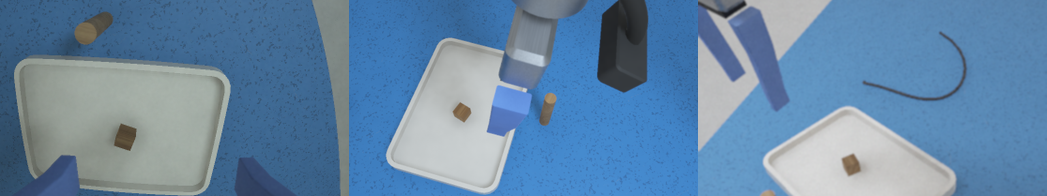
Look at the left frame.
Q: In the wrist image, what vertical offset does the cylinder seen at (93, 27) have from the end effector's pointing axis, in inches?
A: Roughly 2.8 inches up.
Q: Is the block seen at (125, 137) to the gripper's left or to its right?
A: Hmm, left.
Q: In which direction and by how much should the end effector translate sideways to align with the cylinder seen at (93, 27), in inches?
A: Close to 1.9 inches left.
